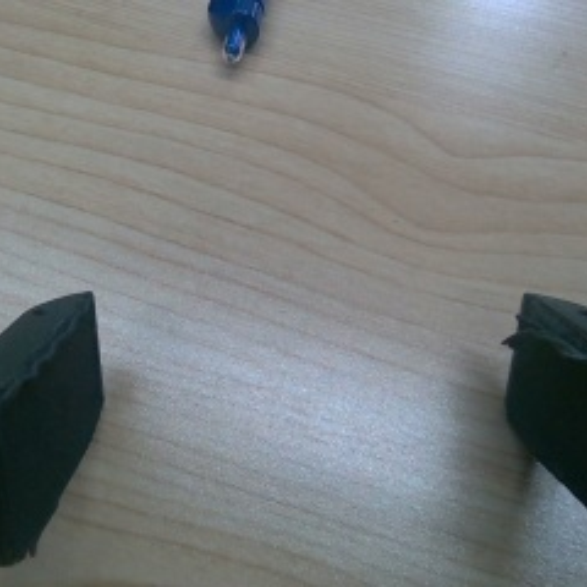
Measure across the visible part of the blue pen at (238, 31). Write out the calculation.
Real size ≈ 1.3 cm
Endpoints: (214, 31), (258, 31)
Apparent size = 258 − 214 = 44 px
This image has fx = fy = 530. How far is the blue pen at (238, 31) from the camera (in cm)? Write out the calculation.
Distance = focal length × real size / apparent size = 530 × 1.3 / 44 = 15.7 cm
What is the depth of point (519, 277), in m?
0.117
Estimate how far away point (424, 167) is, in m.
0.132
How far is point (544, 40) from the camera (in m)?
0.154
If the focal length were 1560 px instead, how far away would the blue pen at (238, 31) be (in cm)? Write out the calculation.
Distance = focal length × real size / apparent size = 1560 × 1.3 / 44 = 46.1 cm
